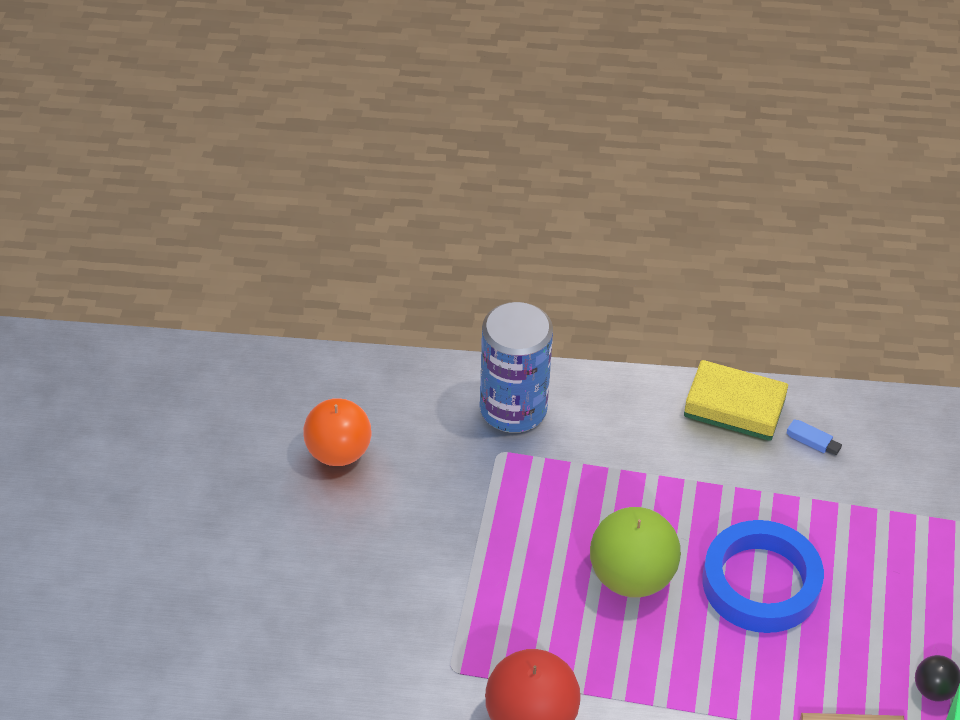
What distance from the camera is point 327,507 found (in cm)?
187.2

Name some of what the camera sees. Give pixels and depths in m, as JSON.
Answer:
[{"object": "ball", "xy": [937, 678], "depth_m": 1.720}, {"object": "plug", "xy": [813, 437], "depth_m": 1.926}]

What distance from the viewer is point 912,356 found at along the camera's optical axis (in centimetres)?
311.2

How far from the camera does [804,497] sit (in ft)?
6.20

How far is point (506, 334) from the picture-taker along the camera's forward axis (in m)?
1.85

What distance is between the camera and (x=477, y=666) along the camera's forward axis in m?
1.76

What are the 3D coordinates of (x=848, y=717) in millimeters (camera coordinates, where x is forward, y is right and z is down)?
(1708, 314, 304)

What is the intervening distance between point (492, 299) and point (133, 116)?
738 millimetres

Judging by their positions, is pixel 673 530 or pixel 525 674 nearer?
pixel 525 674

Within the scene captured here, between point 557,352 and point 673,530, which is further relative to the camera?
point 557,352

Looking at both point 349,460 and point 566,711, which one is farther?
point 349,460

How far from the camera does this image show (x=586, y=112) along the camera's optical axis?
3462 millimetres

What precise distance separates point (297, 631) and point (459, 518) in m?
0.19

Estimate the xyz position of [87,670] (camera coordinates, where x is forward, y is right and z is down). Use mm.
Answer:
(1752, -343, 271)

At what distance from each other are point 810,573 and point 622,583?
175mm

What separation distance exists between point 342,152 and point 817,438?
161.9cm

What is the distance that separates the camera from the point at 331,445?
6.113 ft

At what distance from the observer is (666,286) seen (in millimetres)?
3198
